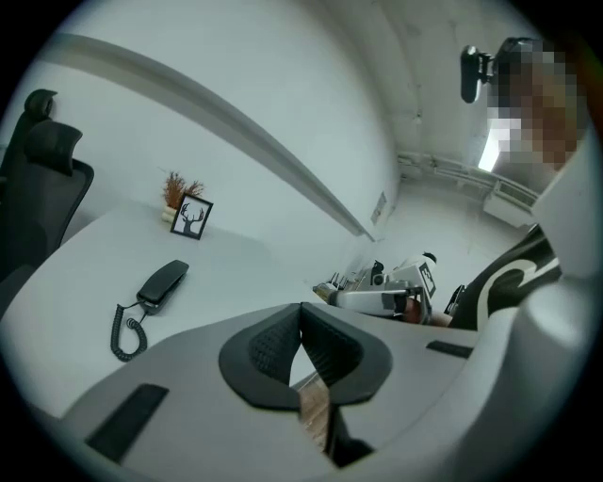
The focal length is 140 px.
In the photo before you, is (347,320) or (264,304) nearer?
(347,320)

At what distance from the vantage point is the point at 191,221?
55.4 centimetres

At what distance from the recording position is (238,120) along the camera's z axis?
2.151 ft

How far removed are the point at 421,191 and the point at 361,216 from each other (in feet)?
5.973

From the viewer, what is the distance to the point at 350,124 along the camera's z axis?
1.096m

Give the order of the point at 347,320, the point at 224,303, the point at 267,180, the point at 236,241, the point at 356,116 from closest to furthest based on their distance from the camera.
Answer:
the point at 347,320, the point at 224,303, the point at 236,241, the point at 267,180, the point at 356,116

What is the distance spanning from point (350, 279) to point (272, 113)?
8.899 ft

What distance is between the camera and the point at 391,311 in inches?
5.41

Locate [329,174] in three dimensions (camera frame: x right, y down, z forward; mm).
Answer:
(250, -575, 1177)

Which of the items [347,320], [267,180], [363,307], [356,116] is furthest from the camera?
[356,116]

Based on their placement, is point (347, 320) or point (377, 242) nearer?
point (347, 320)

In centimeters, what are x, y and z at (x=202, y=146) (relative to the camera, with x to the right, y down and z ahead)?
(-56.5, -53.4, 62.6)

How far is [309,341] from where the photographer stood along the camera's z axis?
0.309 feet

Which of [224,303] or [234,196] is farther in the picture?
[234,196]

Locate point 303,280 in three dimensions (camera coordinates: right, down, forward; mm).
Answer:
(37, 531, 1805)

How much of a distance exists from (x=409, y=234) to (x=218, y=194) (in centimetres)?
306.2

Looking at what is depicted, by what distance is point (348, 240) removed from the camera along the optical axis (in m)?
2.145

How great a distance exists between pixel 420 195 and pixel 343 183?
225.5cm

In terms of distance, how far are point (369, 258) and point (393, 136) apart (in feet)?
7.378

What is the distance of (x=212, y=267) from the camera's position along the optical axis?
47.1 cm

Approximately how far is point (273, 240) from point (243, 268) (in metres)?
0.663

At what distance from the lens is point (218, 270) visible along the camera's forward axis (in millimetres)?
474

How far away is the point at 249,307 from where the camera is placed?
0.387 meters
